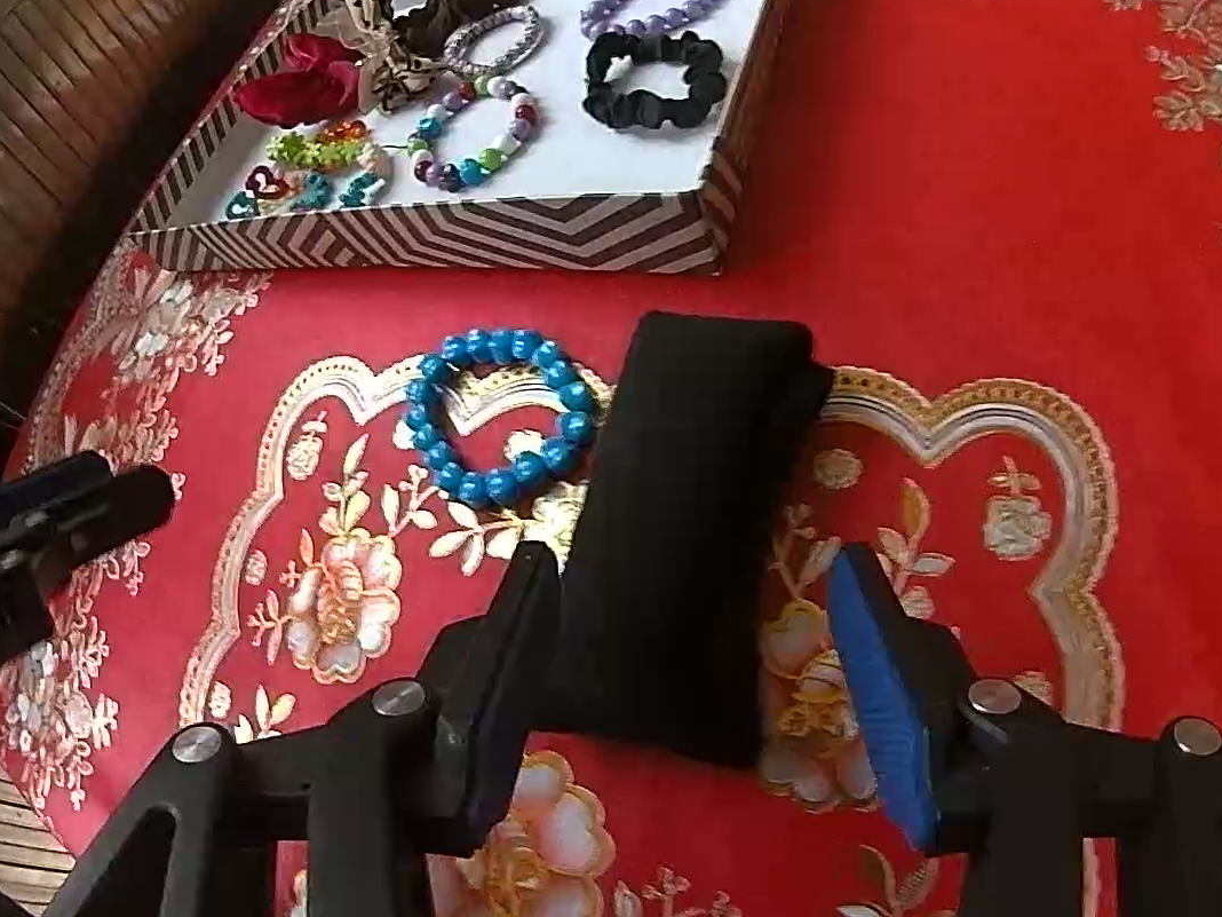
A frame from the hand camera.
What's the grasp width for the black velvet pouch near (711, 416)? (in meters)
0.043

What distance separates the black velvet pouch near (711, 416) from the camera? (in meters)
0.163

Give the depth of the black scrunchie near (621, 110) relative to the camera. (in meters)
0.250

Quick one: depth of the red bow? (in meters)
0.333

